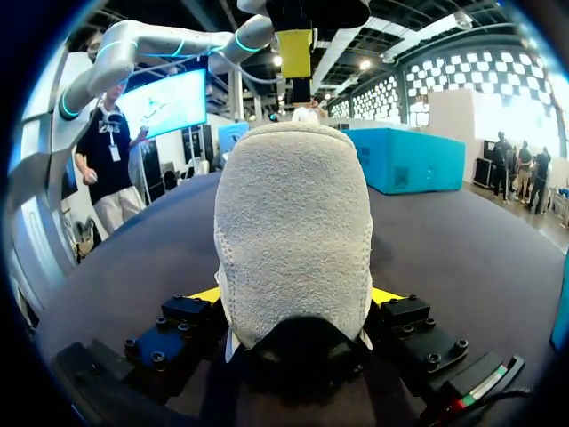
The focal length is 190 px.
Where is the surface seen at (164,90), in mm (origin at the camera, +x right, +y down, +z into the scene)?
(-1354, -1317, 1212)

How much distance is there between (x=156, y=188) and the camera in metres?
2.231

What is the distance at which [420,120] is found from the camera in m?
4.180

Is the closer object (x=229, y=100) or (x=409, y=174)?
(x=409, y=174)

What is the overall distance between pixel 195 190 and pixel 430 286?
622mm

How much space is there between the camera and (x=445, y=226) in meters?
0.223

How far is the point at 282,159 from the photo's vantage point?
6.1 cm

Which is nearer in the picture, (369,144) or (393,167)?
(393,167)

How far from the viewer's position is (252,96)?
5.740 meters

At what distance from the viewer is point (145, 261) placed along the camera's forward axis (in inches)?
7.60

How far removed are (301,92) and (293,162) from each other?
0.184m

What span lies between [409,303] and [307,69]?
6.04 inches

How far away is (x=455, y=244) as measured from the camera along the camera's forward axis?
0.179 metres

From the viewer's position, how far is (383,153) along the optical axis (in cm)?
34.7

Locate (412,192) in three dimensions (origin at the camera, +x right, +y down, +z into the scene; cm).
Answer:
(26.4, -5.9, 36.5)

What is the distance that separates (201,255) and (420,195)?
430 mm

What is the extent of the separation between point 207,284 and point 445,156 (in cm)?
53.6

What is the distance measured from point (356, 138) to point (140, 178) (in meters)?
2.337

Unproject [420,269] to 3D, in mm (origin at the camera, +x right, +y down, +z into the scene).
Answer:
(126, 52, 155)

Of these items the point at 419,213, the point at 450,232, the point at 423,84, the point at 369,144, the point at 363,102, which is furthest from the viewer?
the point at 363,102

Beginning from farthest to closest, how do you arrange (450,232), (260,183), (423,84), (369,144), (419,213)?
(423,84) > (369,144) > (419,213) > (450,232) > (260,183)

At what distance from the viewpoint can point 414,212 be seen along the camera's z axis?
27.8 centimetres

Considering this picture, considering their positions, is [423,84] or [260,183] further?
[423,84]
